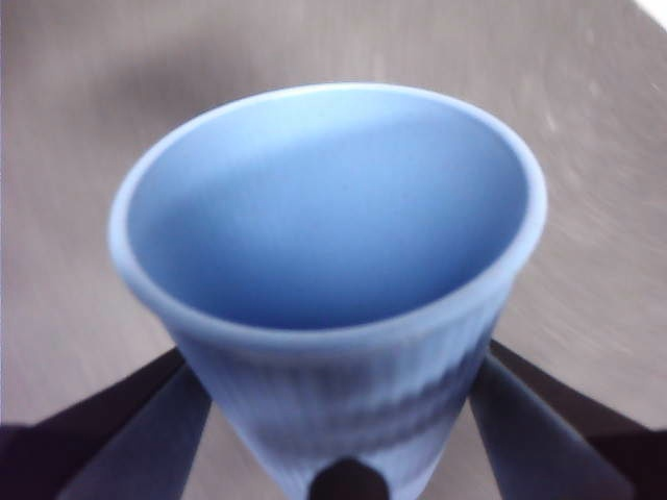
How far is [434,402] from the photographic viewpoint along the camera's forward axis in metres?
0.088

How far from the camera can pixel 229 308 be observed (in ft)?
0.428

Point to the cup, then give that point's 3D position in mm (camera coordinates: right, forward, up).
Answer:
(334, 282), at (-2, 149, -11)

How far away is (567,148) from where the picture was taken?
1.265ft

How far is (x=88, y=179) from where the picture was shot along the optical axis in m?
0.238

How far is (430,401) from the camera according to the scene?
0.087 m

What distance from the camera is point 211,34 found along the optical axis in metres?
0.307

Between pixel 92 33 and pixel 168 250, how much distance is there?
9.45 inches

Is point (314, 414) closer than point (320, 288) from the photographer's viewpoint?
Yes

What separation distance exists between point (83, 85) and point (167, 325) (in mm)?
242

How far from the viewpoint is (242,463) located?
0.212 metres

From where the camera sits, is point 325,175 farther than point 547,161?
No

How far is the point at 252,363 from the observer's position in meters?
0.067

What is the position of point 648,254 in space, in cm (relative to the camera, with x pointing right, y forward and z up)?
(23.8, 36.7, -0.5)

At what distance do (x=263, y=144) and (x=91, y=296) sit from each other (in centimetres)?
14.3

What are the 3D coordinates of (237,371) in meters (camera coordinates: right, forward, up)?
(-0.016, 0.072, -0.019)

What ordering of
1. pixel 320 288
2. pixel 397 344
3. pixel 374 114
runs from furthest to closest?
pixel 320 288, pixel 374 114, pixel 397 344

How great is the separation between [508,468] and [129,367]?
169 mm
